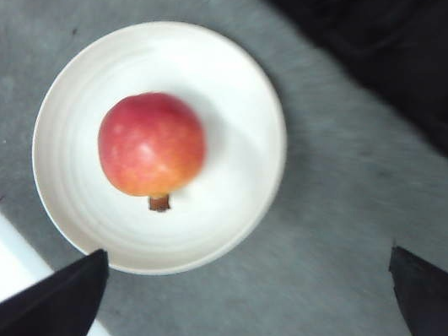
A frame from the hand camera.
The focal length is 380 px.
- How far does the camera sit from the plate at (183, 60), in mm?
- 329mm
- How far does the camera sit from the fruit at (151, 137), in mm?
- 258mm
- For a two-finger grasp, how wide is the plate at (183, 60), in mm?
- 204mm
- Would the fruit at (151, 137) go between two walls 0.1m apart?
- Yes
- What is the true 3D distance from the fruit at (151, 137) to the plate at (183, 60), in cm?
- 10.1cm
